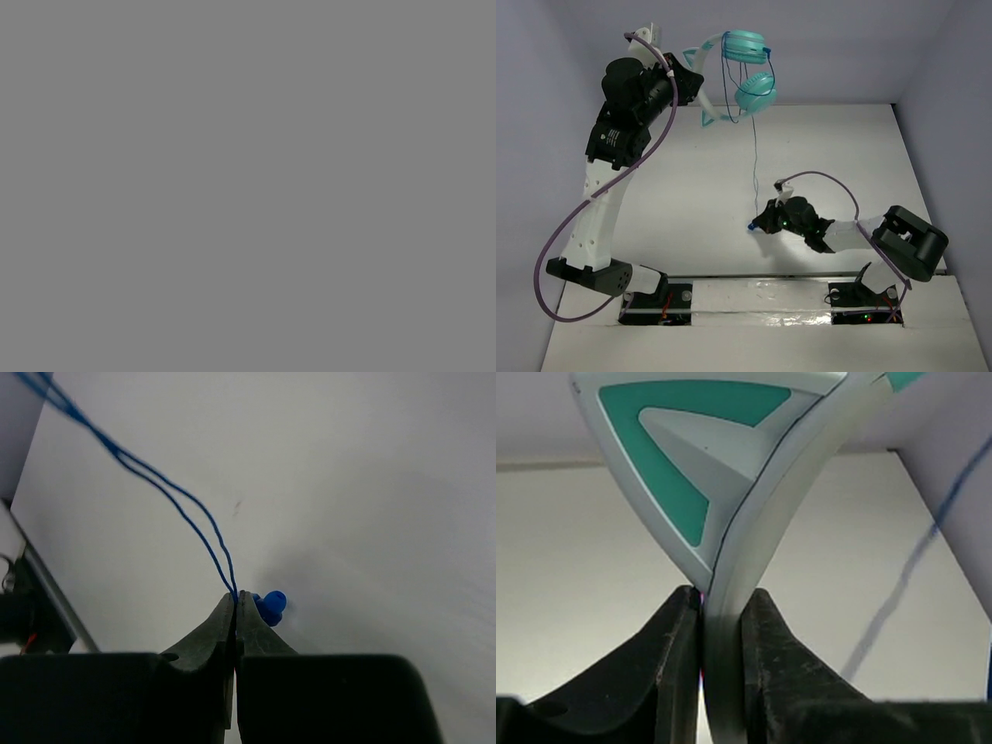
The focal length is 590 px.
<question>is the spot at pixel (505,446) behind the spot at pixel (793,440) depth-wise
Yes or no?</question>
<answer>Yes</answer>
<question>How far away from the viewer does the teal cat-ear fin at (688,428) sit? I need it in inches. Round it.</question>
<answer>About 4 inches</answer>
<question>Can you tell me whether the spot at pixel (845,508) or the spot at pixel (773,542) is closer to the camera?</question>
<answer>The spot at pixel (773,542)</answer>
<question>Tell me how far it is between the spot at pixel (720,564) and the spot at pixel (805,456). I need it in inches. Round it.</question>
<answer>About 1 inch</answer>
